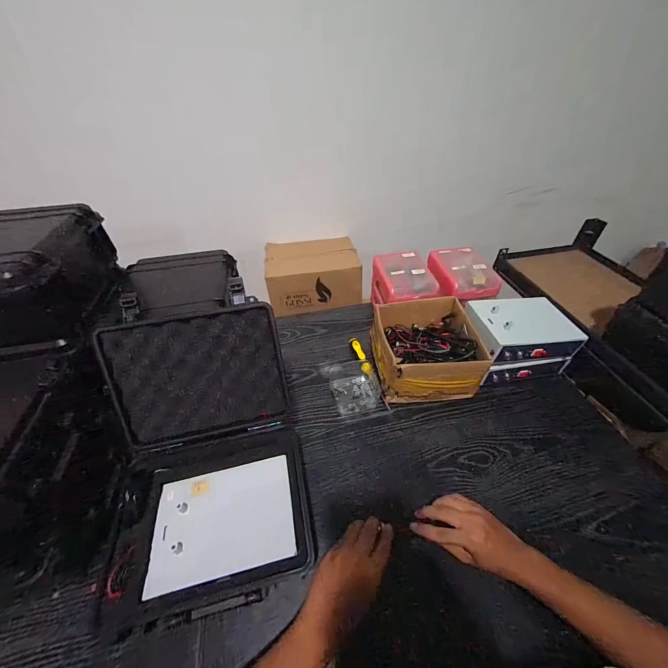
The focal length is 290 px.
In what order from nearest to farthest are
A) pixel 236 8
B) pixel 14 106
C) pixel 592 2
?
pixel 14 106, pixel 592 2, pixel 236 8

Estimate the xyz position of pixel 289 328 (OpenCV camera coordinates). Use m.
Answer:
(-0.128, -0.015, 0.825)

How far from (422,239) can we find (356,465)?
812mm

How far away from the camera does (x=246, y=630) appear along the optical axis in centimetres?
41.2

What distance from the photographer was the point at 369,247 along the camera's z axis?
1.117m

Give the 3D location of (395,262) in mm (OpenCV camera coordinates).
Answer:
(168, -196, 793)

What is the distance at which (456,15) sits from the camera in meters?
0.740

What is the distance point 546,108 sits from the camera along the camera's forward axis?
71.0 centimetres

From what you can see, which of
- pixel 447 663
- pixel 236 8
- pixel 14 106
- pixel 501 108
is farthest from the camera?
pixel 501 108

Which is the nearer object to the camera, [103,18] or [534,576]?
[534,576]

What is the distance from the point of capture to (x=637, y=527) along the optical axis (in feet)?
1.965

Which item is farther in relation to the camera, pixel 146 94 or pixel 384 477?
pixel 146 94

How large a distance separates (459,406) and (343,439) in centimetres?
27.6

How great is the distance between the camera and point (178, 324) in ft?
1.604

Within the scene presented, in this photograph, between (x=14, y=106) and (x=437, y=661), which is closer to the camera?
(x=437, y=661)

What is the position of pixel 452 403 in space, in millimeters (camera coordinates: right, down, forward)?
(267, 157, 648)

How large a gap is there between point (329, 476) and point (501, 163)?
0.953m

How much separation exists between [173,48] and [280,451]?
34.78 inches

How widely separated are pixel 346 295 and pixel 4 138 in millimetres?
881

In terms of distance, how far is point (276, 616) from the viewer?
0.422 meters

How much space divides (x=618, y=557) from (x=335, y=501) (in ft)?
2.130

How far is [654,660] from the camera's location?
330 millimetres

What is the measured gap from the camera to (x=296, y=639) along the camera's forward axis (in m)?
0.358
